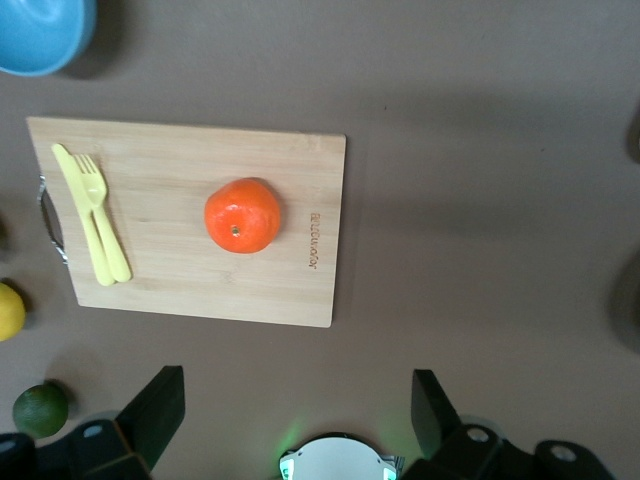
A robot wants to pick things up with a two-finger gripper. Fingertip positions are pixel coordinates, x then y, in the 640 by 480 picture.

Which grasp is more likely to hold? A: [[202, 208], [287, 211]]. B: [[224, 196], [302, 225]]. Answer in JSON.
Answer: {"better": "A", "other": "finger_hits_object"}

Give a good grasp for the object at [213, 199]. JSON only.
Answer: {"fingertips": [[206, 190], [281, 236]]}

